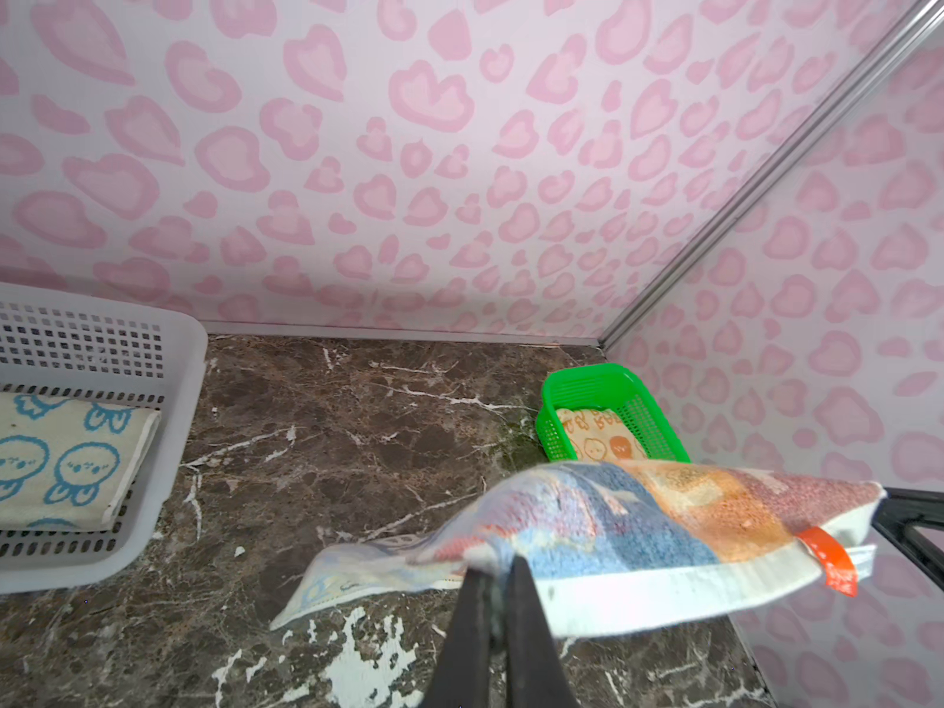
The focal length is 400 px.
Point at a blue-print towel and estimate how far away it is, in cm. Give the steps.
Location: (43, 458)
Endpoints: (47, 529), (51, 397)
Size in the image = √((51 − 47)² + (529 − 397)²) = 132 px
Physical size ≈ 13.4 cm
Depth = focal length × physical size / size in the image = 400 × 13.4 / 132 = 40.6 cm
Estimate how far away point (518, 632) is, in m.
0.07
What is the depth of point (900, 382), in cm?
57.9
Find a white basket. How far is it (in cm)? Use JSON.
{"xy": [32, 340], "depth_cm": 42.4}
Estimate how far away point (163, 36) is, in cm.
35.0
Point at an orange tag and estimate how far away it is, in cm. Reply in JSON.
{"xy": [842, 579], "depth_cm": 16.8}
